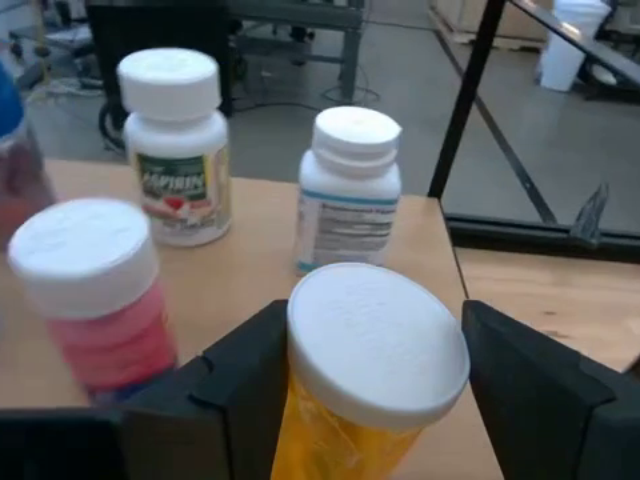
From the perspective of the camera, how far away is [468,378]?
9.8 cm

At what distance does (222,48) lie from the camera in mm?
1792

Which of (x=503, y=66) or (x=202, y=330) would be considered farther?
(x=503, y=66)

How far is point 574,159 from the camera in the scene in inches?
97.71

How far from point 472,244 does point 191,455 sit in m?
0.325

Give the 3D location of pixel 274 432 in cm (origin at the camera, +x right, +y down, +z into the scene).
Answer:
(-0.9, 3.8, 8.7)

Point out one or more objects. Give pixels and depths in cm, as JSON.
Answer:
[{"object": "white cap", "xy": [376, 350], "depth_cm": 9.3}]

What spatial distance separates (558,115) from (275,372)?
3471mm

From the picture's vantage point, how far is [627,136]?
2.801m

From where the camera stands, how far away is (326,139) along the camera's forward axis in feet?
0.645

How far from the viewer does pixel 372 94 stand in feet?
9.590

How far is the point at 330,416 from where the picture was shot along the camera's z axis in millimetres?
90

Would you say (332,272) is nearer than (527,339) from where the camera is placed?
No

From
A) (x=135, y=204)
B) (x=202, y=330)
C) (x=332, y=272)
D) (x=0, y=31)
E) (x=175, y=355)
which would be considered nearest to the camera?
(x=332, y=272)

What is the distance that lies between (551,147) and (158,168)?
9.296 feet

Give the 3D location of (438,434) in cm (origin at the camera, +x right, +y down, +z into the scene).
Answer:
(4.9, 8.1, 17.7)

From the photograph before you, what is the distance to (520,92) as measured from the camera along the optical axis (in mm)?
3255

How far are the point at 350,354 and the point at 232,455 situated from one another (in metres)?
0.034
